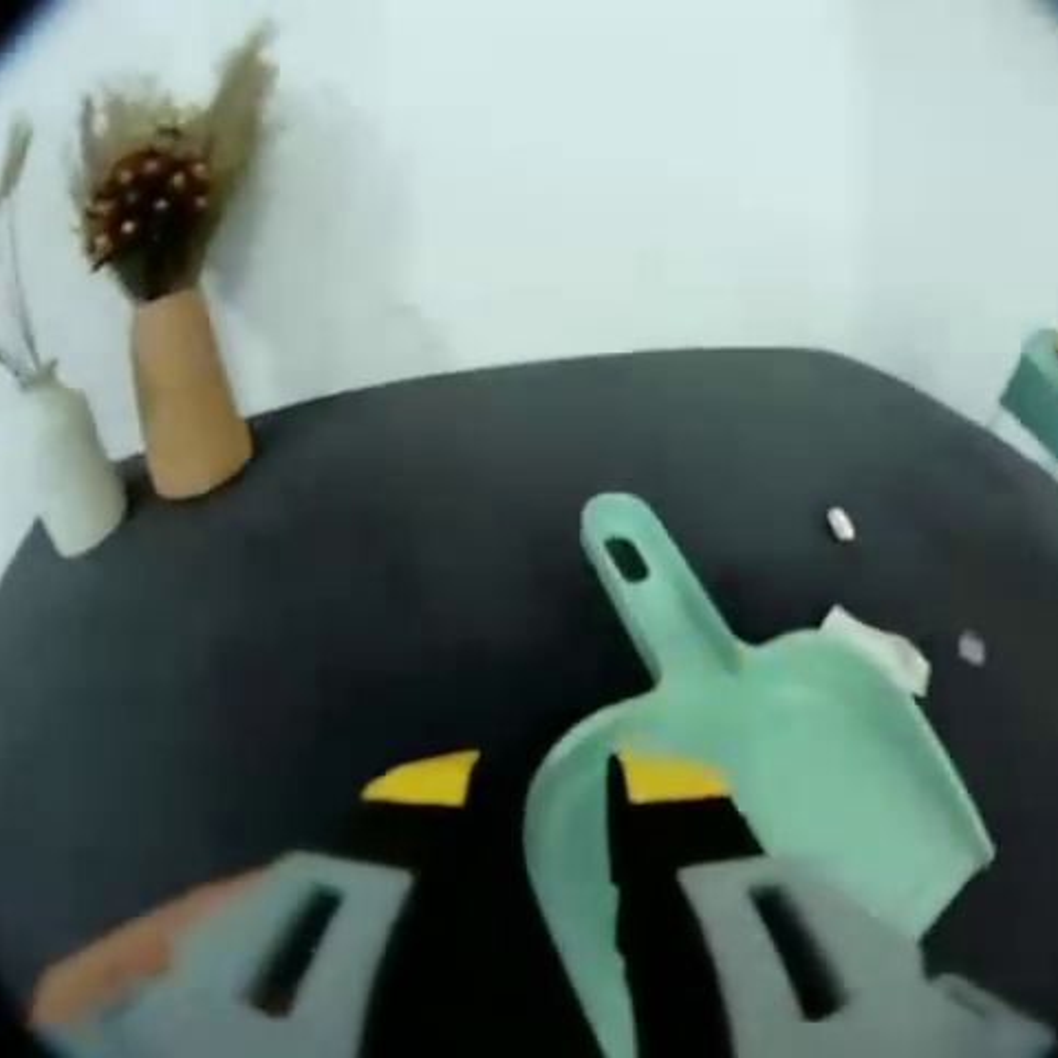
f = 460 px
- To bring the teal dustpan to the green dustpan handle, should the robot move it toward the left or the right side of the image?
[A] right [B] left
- B
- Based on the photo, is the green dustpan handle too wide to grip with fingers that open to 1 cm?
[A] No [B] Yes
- B
